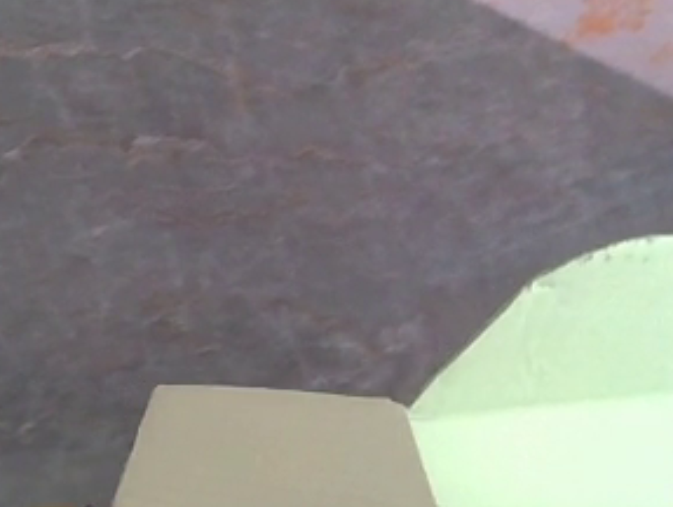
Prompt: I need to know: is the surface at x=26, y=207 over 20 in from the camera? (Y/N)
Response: N.

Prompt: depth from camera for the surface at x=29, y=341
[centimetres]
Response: 28 cm.

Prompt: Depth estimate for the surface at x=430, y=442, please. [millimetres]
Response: 158 mm.

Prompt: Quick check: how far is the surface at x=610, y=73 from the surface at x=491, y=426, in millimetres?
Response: 512 mm.

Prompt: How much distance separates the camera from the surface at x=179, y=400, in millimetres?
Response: 128 mm.

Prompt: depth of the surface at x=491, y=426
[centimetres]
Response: 16 cm.

